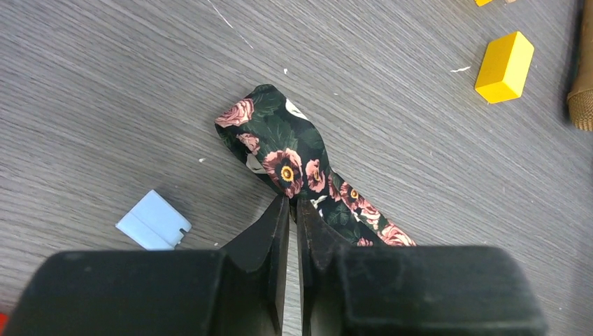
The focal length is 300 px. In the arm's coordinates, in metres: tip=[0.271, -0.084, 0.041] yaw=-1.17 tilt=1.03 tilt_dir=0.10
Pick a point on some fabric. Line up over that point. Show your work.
Fabric: pixel (268, 134)
Spot straight below the gripper: (269, 204)
Offset right in the picture ≈ -0.012 m
Offset up in the picture ≈ 0.034 m
Picture right, in the arm's axes = (cos(yaw), sin(yaw)) = (cos(-1.17), sin(-1.17)) = (0.390, -0.921)
Picture up, in the arm's axes = (-sin(yaw), cos(yaw)) = (0.921, 0.390)
Move = offset right · picture right + offset up · picture up = -0.012 · (0.390, -0.921) + 0.034 · (0.921, 0.390) = (0.027, 0.024) m
Goal = tip + move = (0.271, -0.084) + (0.027, 0.024) = (0.298, -0.060) m
Distance to move = √(0.027² + 0.024²) = 0.036 m
Already lined up (within 0.02 m)? 0.036 ≥ 0.02, so no
